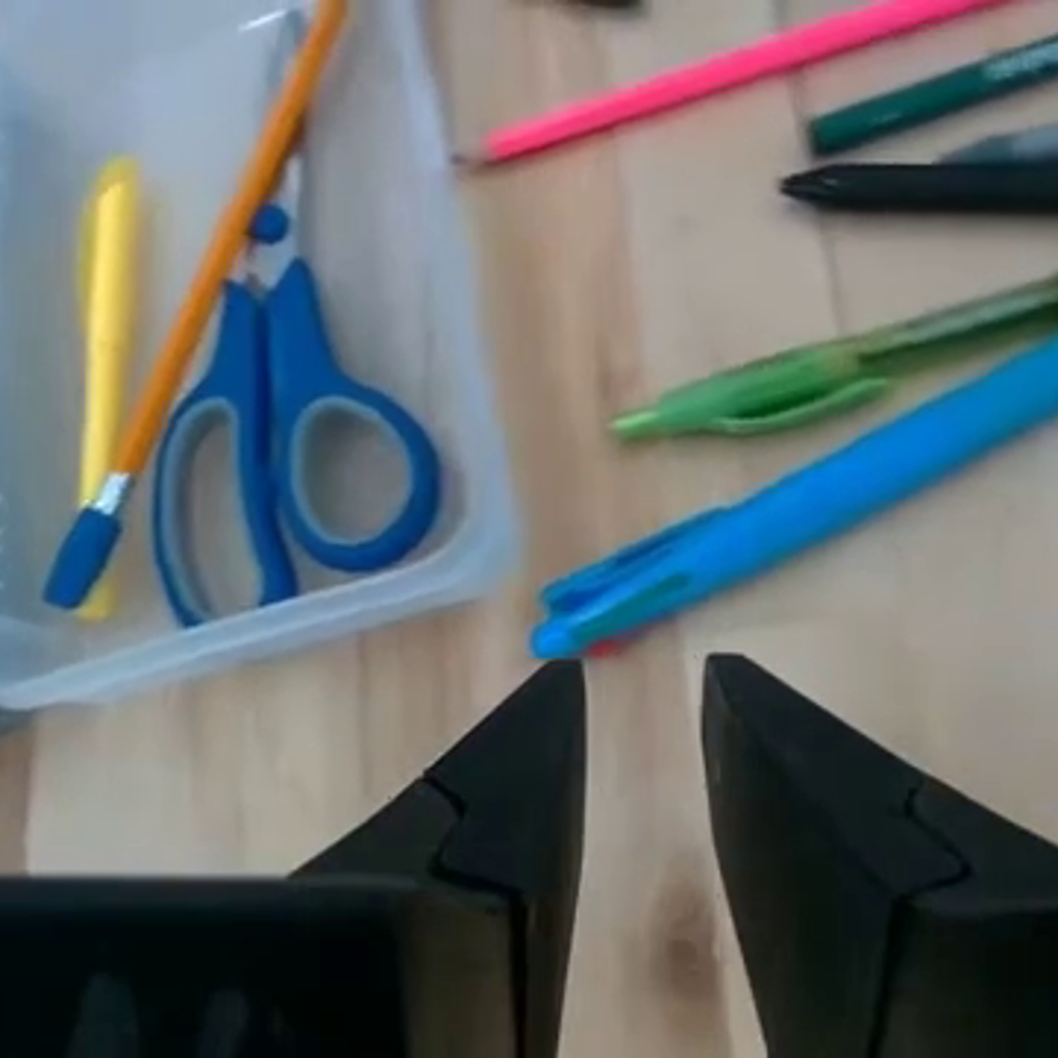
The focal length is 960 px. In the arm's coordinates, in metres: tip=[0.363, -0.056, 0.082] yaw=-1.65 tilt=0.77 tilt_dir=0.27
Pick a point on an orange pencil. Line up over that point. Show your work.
Orange pencil: at (204, 280)
Where the gripper would land: (756, 789)
Offset right in the picture ≈ -0.132 m
Offset up in the picture ≈ 0.133 m
Picture right, in the arm's axes = (cos(yaw), sin(yaw)) = (cos(-1.65), sin(-1.65)) = (-0.079, -0.997)
Picture up, in the arm's axes = (-sin(yaw), cos(yaw)) = (0.997, -0.079)
Move = offset right × picture right + offset up × picture up = -0.132 × (-0.079, -0.997) + 0.133 × (0.997, -0.079) = (0.143, 0.121) m
Goal = tip + move = (0.363, -0.056) + (0.143, 0.121) = (0.506, 0.065) m
Length of the move = √(0.143² + 0.121²) = 0.187 m
Already lined up (within 0.02 m)? 0.187 ≥ 0.02, so no
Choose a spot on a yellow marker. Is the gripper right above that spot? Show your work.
Yellow marker: at (110, 310)
Where the gripper would land: (756, 789)
Offset right in the picture ≈ -0.165 m
Offset up in the picture ≈ 0.133 m
Picture right, in the arm's axes = (cos(yaw), sin(yaw)) = (cos(-1.65), sin(-1.65)) = (-0.079, -0.997)
Picture up, in the arm's axes = (-sin(yaw), cos(yaw)) = (0.997, -0.079)
Move = offset right × picture right + offset up × picture up = -0.165 × (-0.079, -0.997) + 0.133 × (0.997, -0.079) = (0.146, 0.154) m
Goal = tip + move = (0.363, -0.056) + (0.146, 0.154) = (0.509, 0.098) m
Length of the move = √(0.146² + 0.154²) = 0.212 m
Lined up (within 0.02 m)? 0.212 ≥ 0.02, so no
